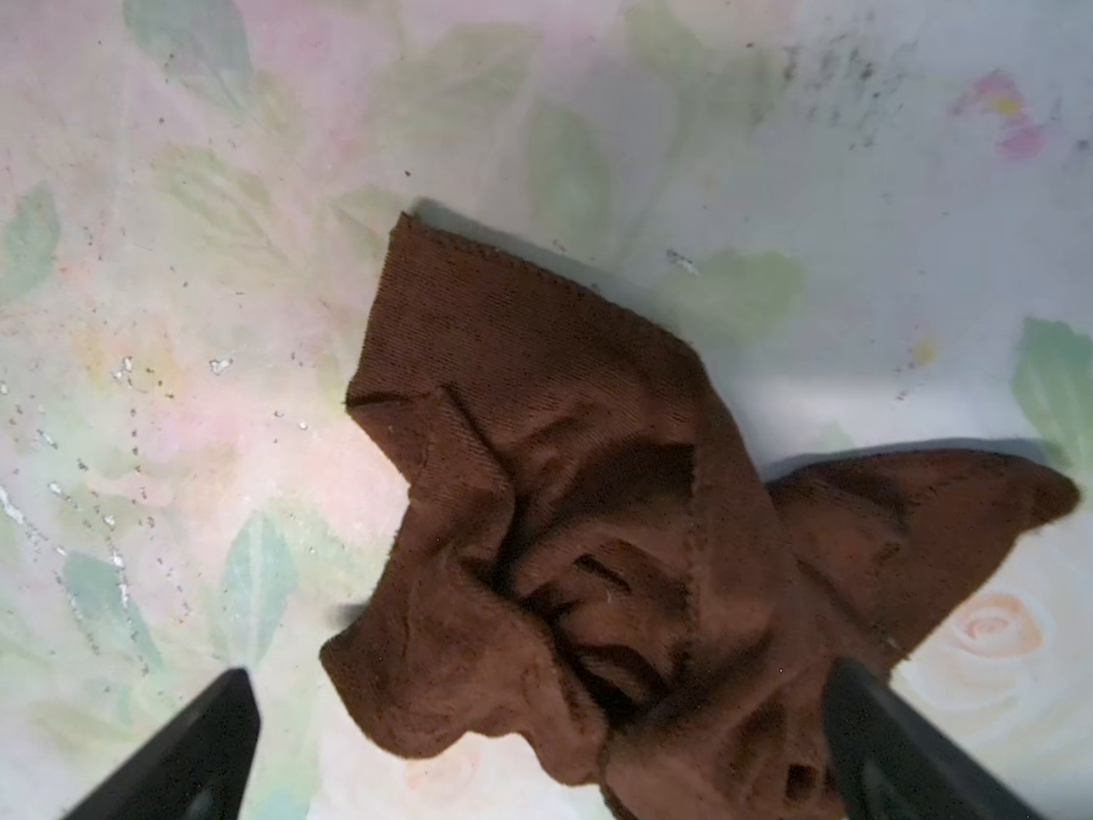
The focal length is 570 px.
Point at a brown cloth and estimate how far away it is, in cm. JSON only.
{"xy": [621, 604], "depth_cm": 18.3}
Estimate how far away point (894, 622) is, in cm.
19.2
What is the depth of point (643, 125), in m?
0.176
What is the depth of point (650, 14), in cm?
17.2
